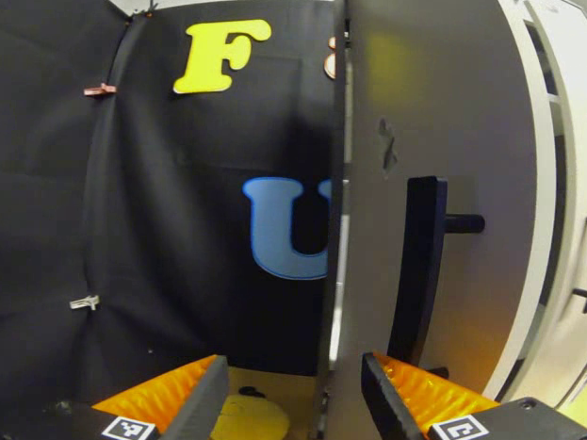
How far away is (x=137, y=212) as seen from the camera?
83.0cm

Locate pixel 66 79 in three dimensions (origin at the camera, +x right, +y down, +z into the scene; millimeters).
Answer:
(-639, -444, 574)

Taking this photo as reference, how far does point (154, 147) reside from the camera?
819 millimetres

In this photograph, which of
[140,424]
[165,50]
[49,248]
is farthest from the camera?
[165,50]

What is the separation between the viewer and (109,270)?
31.85 inches

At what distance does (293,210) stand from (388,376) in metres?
0.739

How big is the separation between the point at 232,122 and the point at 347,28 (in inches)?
21.97

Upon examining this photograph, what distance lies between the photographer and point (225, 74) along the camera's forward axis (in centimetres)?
82.2

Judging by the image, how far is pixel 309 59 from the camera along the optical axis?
0.810 m

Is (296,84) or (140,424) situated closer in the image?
(140,424)

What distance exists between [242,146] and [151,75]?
431 mm

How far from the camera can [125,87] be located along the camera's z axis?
78.2 cm

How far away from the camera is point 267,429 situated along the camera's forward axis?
505 millimetres

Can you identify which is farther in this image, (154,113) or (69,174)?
(154,113)

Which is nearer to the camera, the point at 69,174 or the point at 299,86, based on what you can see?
the point at 69,174

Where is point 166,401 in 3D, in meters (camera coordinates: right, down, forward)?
(-0.050, 0.081, 0.090)

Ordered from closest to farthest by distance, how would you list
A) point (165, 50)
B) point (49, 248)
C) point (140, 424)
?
point (140, 424) → point (49, 248) → point (165, 50)

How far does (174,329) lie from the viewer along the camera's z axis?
0.875 m

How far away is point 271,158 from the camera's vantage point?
83.7 centimetres

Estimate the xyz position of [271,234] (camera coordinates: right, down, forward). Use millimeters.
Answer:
(-62, 46, 852)

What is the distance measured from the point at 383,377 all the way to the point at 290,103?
852mm

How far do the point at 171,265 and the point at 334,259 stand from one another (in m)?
0.653

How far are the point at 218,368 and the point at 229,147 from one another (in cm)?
79.5
